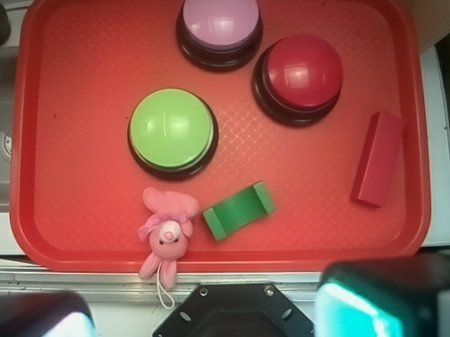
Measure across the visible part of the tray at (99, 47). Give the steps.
Actual size ~ 40.2 cm
Edges: (13, 128), (425, 128)
Size in pixels = 425 - 13 = 412 px
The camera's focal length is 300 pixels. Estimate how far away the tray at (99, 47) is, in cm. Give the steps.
Distance from the camera = focal length * actual size / size in pixels = 300 * 40.2 / 412 = 29.3 cm
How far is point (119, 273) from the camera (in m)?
0.28
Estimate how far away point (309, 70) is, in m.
0.26
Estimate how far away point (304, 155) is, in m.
0.29
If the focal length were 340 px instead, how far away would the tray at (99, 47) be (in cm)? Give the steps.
Distance from the camera = focal length * actual size / size in pixels = 340 * 40.2 / 412 = 33.2 cm
